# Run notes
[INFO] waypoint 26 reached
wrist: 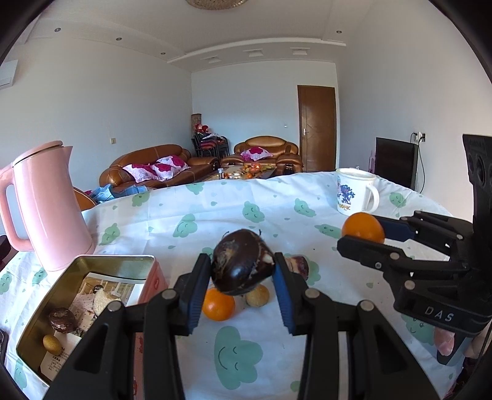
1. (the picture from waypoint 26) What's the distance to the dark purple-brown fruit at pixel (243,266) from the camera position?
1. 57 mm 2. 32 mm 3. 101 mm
3
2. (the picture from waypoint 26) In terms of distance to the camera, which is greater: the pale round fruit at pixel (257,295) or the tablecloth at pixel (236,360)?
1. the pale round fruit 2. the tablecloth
1
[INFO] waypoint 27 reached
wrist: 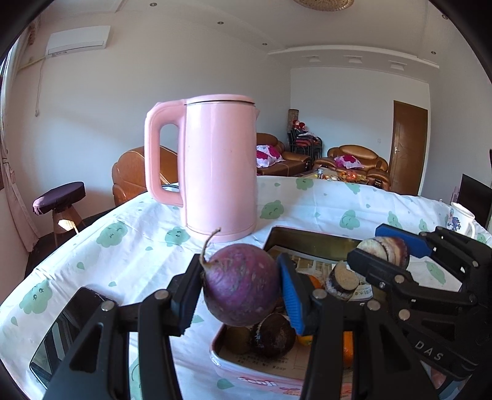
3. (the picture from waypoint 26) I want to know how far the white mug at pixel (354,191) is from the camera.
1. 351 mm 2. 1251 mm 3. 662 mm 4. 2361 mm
1
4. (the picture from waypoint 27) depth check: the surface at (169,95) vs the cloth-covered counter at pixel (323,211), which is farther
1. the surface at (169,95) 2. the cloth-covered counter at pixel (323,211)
1
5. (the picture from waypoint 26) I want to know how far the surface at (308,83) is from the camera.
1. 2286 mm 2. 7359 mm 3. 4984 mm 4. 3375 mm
4
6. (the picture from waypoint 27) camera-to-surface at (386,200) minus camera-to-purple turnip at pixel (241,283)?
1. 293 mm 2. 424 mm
1
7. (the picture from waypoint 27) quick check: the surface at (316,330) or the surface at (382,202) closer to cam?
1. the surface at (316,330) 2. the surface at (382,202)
1
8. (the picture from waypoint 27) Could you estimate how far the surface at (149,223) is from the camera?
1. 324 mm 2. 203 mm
1
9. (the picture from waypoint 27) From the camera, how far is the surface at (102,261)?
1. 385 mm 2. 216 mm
2
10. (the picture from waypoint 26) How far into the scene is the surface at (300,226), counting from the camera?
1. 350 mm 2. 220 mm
1
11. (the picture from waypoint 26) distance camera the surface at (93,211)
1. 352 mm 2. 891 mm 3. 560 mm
1
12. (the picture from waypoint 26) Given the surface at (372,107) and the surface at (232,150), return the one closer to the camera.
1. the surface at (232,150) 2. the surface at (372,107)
2
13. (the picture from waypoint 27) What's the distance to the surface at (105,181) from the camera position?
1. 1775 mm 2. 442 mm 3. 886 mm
1
